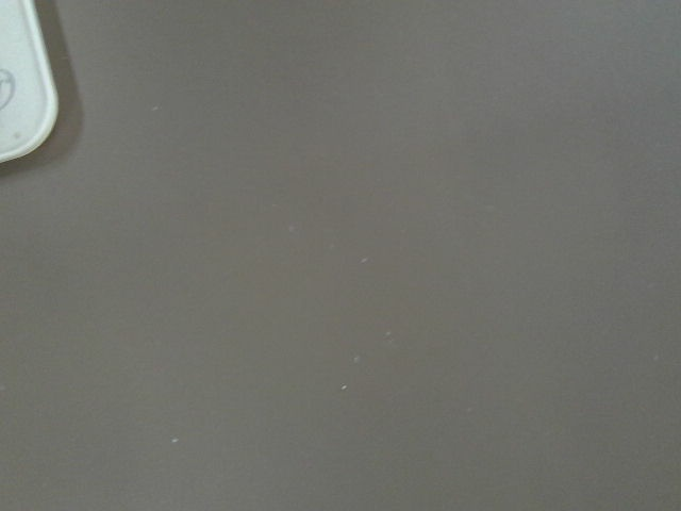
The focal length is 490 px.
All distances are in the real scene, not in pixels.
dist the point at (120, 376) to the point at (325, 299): 5 inches
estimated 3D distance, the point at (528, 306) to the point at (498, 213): 2 inches
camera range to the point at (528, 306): 11 inches
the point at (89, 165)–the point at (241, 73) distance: 4 inches
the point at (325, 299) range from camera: 12 inches
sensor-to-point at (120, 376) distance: 12 inches
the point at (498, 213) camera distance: 11 inches
